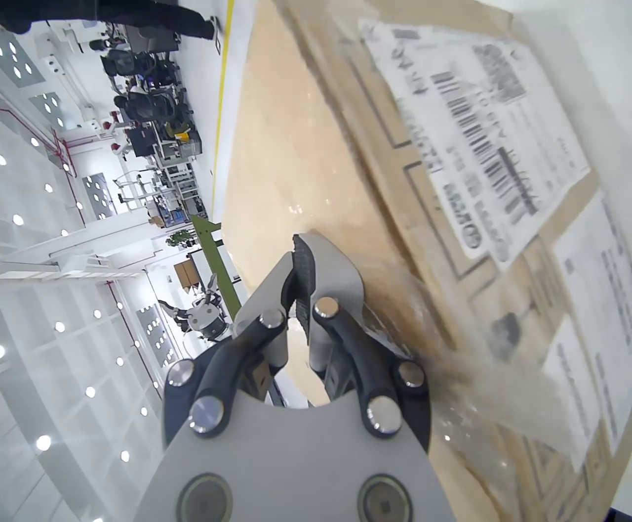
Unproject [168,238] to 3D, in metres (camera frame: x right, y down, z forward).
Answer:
(-3.482, -0.370, 5.964)

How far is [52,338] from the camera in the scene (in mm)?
4012

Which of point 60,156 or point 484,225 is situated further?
point 60,156

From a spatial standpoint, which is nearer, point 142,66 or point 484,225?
point 484,225

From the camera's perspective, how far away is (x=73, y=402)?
3.814 m

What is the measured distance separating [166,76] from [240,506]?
16.806 feet

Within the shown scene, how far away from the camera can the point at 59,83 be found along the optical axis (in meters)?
4.103

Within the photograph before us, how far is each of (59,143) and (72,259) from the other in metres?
2.729

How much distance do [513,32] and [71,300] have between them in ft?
23.027

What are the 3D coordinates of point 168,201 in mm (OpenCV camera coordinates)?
(-3197, -1201, 5482)

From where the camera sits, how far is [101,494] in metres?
3.364

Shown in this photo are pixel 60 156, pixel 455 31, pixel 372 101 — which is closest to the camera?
pixel 372 101

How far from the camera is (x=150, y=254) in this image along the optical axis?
6024 millimetres

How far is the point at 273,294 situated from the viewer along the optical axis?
0.098 m

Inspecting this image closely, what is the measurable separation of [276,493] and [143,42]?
4446 millimetres

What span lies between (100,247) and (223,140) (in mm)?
4160

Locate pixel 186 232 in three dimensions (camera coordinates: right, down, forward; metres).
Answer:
(-2.983, -0.516, 5.936)

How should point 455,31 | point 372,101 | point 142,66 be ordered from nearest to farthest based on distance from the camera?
point 372,101 < point 455,31 < point 142,66

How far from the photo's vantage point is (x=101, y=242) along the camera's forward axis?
16.316ft

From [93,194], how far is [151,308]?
3.104 metres

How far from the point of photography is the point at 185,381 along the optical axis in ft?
0.215

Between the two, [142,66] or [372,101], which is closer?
[372,101]

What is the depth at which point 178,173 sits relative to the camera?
201.32 inches
